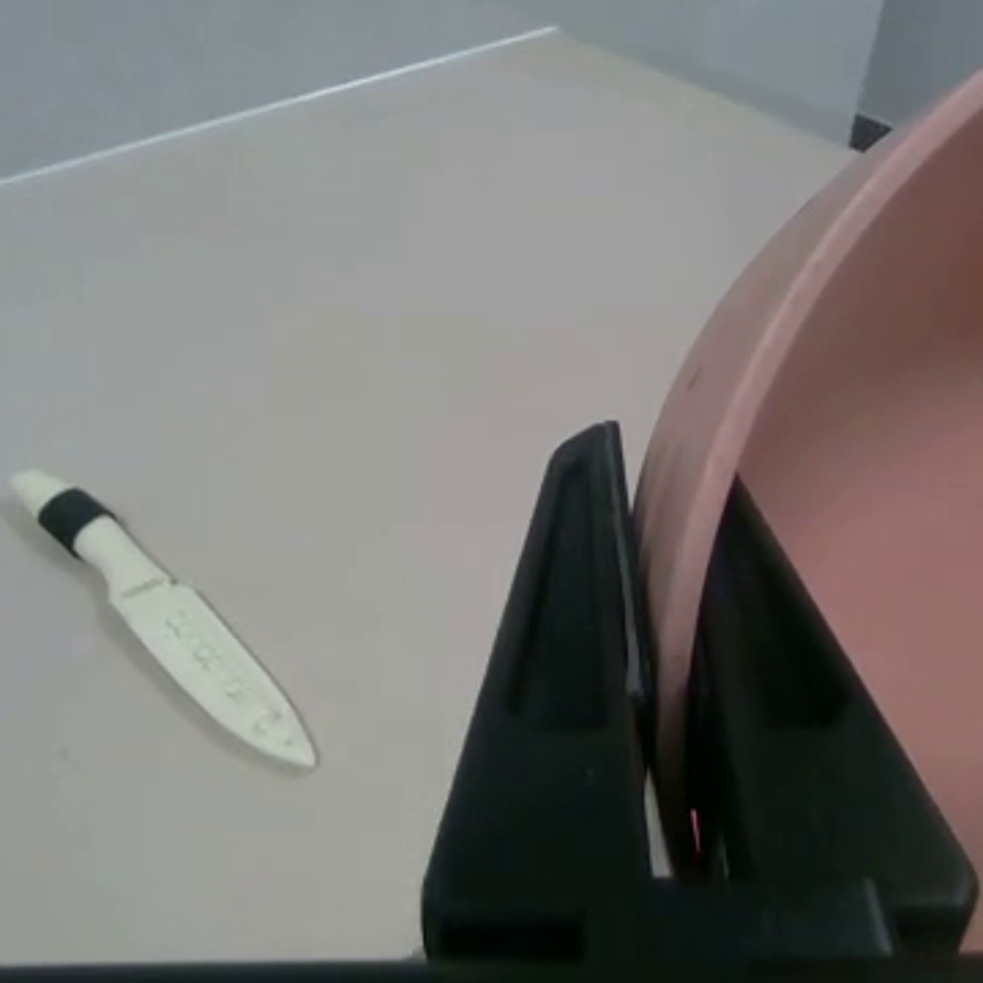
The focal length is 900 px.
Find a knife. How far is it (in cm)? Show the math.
Position in the image: (170, 626)
Edges: (140, 642), (195, 592)
Apparent size = sqrt((195 - 140)**2 + (642 - 592)**2) = 74 px
Real size ~ 2.7 cm
Distance from the camera = focal length * real size / apparent size = 900 * 2.7 / 74 = 32.8 cm
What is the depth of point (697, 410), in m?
0.093
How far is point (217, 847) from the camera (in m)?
0.291
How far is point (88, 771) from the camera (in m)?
0.308
